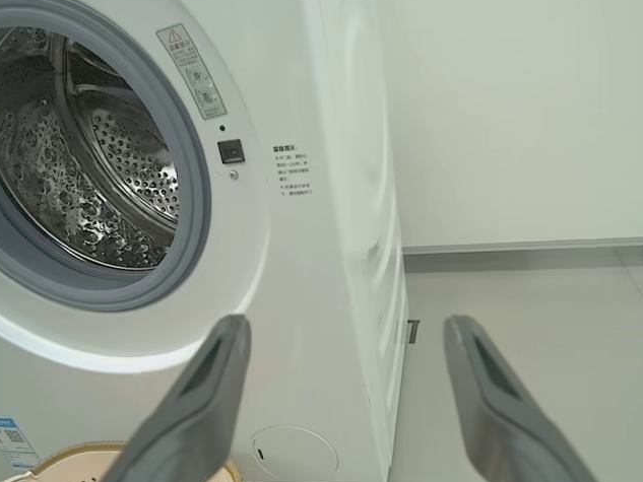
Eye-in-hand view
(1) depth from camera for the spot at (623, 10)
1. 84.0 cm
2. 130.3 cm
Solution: 1
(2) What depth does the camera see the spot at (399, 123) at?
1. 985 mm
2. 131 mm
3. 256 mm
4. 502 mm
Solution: 1
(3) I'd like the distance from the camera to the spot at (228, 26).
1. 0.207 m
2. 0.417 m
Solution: 2
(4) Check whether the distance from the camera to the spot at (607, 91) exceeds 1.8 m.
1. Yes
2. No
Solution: 2
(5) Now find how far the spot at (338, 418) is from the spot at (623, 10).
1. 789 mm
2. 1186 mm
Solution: 1
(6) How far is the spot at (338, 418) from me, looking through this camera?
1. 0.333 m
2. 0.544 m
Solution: 2
